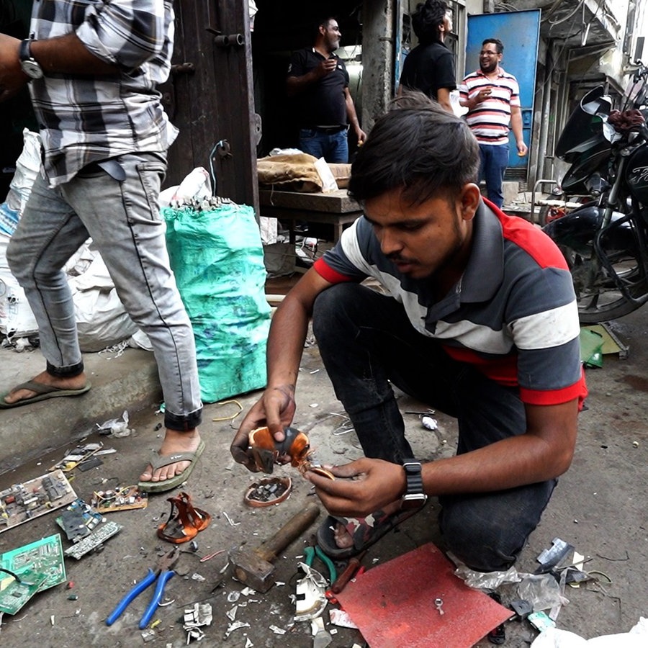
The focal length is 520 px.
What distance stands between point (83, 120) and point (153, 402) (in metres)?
1.50

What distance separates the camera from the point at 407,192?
119 centimetres

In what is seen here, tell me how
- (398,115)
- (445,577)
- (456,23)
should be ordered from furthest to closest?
(456,23), (445,577), (398,115)

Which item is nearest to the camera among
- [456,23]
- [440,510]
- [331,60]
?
[440,510]

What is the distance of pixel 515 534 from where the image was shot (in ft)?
4.63

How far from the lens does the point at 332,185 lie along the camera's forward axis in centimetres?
441

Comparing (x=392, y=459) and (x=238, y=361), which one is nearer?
(x=392, y=459)

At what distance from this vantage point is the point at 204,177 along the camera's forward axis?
115 inches

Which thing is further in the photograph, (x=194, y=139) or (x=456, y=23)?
(x=456, y=23)

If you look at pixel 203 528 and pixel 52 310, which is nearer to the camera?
pixel 203 528

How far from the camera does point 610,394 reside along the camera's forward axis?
2947mm

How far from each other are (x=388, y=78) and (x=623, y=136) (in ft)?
10.9

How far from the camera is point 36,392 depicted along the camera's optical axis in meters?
2.32

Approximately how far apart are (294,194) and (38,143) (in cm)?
189

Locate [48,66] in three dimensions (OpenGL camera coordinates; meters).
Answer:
(-0.88, 0.82, -1.67)

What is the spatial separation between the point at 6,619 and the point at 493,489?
145 centimetres

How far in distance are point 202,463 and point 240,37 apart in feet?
7.65

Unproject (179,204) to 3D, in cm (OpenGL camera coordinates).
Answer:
(-73, 60, -262)

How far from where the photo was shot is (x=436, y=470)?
1.31 m

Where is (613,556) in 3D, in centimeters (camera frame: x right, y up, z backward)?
(97, -78, -174)

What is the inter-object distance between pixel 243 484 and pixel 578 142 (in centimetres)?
321

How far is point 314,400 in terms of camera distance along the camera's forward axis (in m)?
2.84

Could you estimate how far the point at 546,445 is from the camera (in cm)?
128
